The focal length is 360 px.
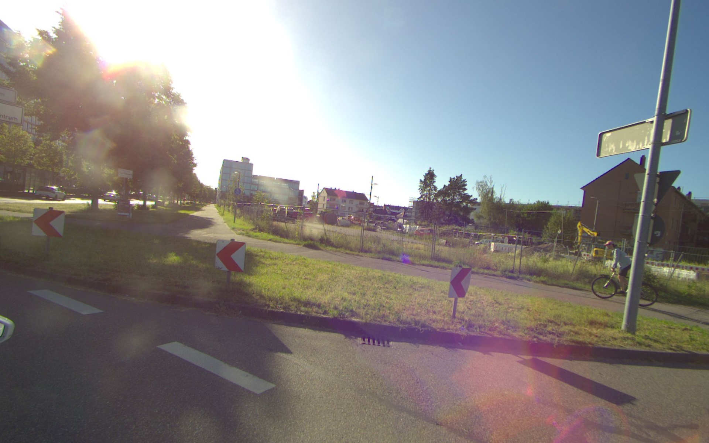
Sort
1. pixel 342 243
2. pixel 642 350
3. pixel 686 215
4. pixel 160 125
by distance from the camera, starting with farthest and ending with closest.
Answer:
pixel 686 215 > pixel 160 125 > pixel 342 243 > pixel 642 350

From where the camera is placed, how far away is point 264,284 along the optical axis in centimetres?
719

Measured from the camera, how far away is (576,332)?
21.0 feet

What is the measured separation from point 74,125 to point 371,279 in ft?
72.1

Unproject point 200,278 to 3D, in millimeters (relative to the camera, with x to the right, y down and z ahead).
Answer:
(-2890, 847, 6779)

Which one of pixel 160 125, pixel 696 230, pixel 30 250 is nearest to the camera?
pixel 30 250

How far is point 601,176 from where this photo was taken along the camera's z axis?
1926 inches

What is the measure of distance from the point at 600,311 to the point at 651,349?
327 cm

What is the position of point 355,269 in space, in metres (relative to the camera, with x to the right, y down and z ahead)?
(-0.02, 1.15, 11.49)

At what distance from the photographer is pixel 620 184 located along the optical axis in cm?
4728

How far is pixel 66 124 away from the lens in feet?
67.8

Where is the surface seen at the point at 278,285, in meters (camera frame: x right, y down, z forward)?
(-1.52, 1.02, 7.17)

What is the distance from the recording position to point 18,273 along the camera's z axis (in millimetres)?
6371

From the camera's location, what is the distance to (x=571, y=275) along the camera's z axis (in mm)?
14926

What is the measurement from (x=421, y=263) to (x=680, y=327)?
8.95 metres

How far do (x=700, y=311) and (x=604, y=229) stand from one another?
4262 centimetres

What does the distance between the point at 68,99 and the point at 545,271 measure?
24.9 meters

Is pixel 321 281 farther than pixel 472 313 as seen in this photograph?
Yes

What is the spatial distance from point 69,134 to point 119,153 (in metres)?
6.96

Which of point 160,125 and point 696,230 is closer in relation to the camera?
point 160,125

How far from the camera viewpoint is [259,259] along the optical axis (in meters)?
11.0

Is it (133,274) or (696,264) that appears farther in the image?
(696,264)

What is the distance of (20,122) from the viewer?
1389 centimetres
